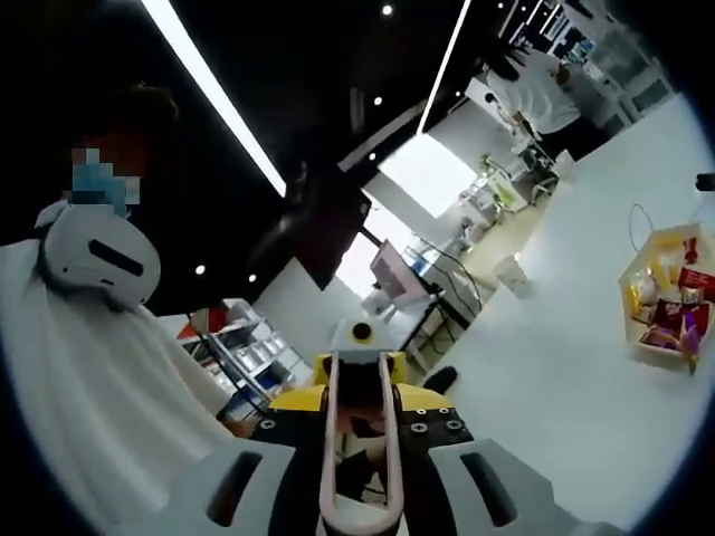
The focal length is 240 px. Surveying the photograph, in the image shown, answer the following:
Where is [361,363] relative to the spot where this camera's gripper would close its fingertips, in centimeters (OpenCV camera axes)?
(-1.1, 4.7, 13.9)

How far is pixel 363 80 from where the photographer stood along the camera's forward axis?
250.3 cm

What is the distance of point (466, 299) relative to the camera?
224.5 centimetres

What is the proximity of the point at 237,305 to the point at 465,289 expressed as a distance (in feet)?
9.564

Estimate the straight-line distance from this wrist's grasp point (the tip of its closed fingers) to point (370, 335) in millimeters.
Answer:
155

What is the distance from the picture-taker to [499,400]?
30.7 centimetres

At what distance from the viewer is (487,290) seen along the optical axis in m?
2.333

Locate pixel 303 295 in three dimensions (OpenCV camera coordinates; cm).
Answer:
(-112.5, 36.3, 449.2)

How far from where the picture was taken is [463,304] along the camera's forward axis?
87.28 inches

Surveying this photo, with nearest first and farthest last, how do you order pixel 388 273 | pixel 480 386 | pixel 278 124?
pixel 480 386
pixel 388 273
pixel 278 124

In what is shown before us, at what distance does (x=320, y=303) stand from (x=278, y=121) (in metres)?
3.231

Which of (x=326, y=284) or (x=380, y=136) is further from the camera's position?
(x=380, y=136)

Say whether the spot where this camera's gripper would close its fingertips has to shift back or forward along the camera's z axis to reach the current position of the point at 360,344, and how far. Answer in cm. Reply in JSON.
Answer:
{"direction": "forward", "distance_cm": 14.9}

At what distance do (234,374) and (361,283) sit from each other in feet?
9.857

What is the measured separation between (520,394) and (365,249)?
13.871 ft

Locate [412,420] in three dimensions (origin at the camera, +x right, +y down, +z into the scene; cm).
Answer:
(1.9, 5.3, 7.5)

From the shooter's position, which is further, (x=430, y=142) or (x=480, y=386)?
(x=430, y=142)

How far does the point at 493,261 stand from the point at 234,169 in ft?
11.358

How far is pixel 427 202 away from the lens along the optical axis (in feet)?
15.295

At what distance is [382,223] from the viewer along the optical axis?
186.49 inches

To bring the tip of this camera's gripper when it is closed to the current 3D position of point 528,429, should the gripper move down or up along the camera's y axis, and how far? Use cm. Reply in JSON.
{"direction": "down", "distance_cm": 15.1}

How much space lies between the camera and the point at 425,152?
4.673 meters

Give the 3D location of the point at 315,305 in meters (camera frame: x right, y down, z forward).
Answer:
(-0.875, 0.550, 4.451)

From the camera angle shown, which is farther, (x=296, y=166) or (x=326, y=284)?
(x=326, y=284)

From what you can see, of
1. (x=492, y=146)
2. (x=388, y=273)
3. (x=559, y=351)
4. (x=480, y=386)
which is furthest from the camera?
(x=492, y=146)

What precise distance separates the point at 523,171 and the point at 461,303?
223.6 cm

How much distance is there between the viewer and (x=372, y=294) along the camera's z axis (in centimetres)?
284.5
